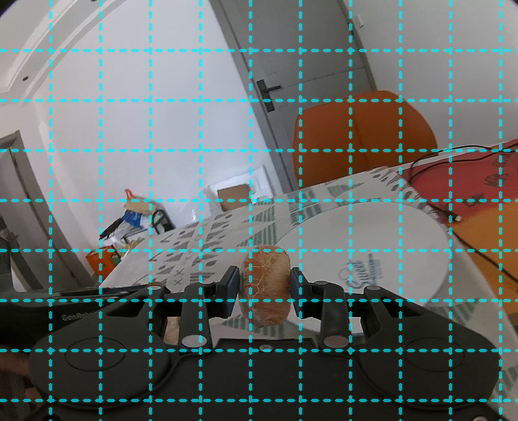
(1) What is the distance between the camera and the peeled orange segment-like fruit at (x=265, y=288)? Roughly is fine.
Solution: Around 0.12 m.
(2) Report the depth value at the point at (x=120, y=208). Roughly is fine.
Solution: Approximately 1.97 m.
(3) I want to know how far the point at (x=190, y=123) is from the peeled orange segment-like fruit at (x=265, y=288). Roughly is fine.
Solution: 1.76 m or so.
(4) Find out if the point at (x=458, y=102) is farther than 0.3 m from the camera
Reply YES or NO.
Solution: YES
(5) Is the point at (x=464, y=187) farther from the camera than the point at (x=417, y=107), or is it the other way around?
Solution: I'd go with the point at (x=417, y=107).
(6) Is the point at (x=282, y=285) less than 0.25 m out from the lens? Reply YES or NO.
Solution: YES
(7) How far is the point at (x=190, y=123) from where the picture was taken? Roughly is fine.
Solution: Around 1.63 m.
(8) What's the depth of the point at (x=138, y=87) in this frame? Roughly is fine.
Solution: Estimated at 1.51 m.
